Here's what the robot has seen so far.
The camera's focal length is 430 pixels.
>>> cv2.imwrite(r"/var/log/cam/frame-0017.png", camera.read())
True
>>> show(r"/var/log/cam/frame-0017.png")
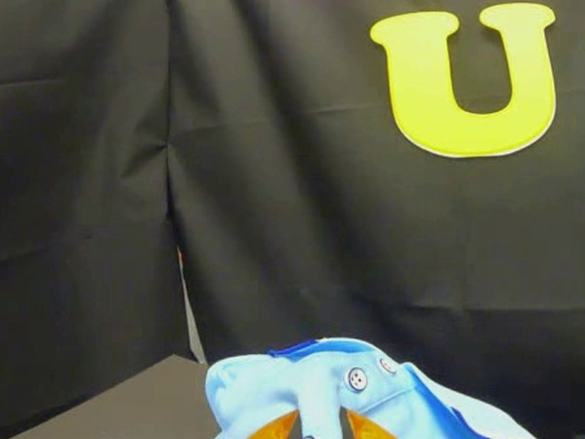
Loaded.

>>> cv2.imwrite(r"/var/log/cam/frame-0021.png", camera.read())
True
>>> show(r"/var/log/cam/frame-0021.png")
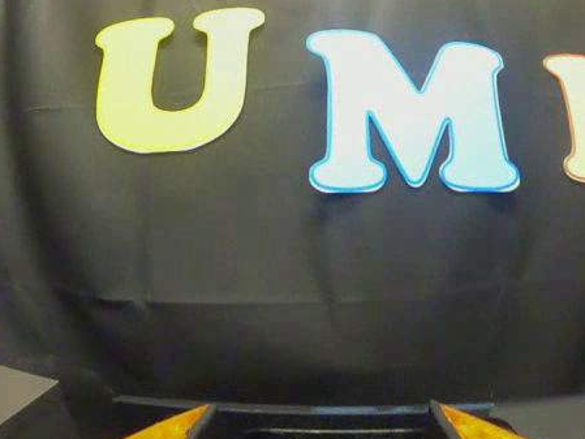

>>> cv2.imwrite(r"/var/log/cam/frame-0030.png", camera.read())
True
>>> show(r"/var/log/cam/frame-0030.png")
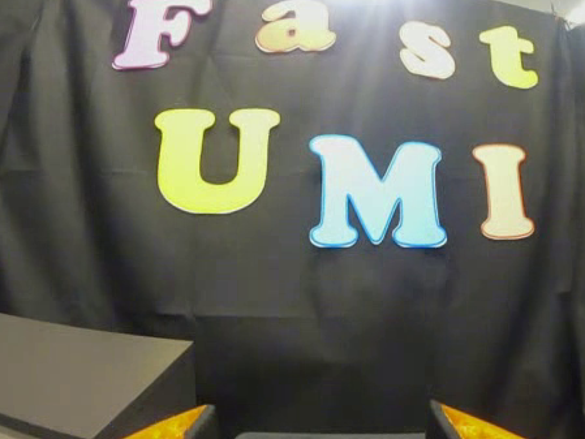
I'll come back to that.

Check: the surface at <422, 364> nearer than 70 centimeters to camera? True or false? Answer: false
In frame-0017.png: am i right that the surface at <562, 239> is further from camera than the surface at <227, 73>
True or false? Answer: false
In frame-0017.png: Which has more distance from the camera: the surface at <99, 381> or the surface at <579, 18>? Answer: The surface at <99, 381>, it's more distant.
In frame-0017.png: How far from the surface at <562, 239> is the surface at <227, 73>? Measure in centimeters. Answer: Best guess: 72.0 centimeters.
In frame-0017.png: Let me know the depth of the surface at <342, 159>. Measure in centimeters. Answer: 76.8 centimeters, roughly.
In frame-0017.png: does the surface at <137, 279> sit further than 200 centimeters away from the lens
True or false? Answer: false
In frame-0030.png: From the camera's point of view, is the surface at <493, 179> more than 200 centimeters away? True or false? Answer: false
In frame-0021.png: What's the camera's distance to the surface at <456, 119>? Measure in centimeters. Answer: Depth: 64.3 centimeters.
